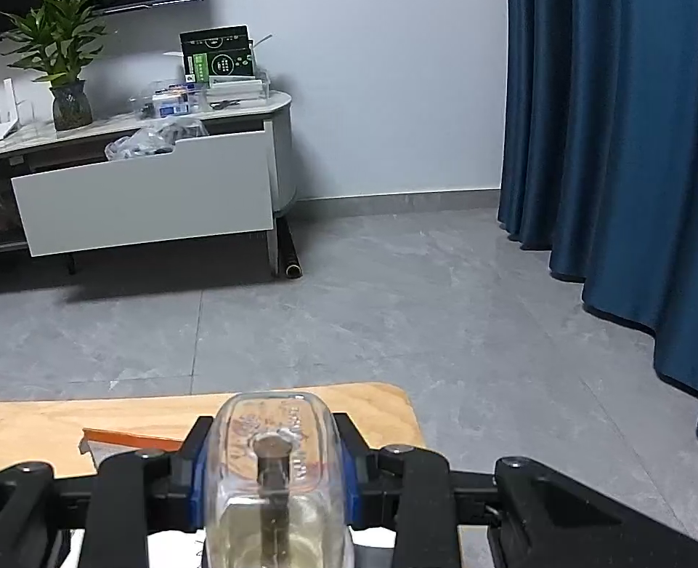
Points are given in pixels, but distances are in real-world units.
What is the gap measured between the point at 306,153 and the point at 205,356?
2.646ft

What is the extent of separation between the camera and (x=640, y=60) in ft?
3.170

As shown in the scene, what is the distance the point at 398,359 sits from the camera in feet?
3.674

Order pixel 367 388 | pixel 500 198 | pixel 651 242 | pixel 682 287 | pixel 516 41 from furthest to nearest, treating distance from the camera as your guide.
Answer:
1. pixel 500 198
2. pixel 516 41
3. pixel 651 242
4. pixel 682 287
5. pixel 367 388

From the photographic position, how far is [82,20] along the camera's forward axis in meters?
1.147

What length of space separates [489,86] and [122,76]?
1.138 metres

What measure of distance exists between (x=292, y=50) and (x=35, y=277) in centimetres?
103.2

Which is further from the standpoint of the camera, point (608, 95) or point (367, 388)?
point (608, 95)

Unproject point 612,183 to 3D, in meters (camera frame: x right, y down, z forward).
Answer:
(0.617, -0.231, 1.139)

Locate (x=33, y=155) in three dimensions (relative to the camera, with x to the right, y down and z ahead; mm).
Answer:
(-765, -326, 1145)

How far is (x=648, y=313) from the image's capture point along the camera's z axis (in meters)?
1.152

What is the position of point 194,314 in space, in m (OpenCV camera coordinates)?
(-0.371, 0.073, 1.270)

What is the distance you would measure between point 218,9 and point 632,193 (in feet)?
3.947

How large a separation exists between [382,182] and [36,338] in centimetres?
115.1

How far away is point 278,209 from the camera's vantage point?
4.226 ft

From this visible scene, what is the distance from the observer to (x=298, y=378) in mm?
1068

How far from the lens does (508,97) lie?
152.5 cm

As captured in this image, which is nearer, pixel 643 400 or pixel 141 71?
pixel 643 400

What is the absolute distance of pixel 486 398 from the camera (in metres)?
1.008

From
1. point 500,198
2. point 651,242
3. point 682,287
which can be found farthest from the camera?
point 500,198

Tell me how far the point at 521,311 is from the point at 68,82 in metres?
1.280

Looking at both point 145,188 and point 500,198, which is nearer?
point 145,188

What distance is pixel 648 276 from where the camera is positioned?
1.129m
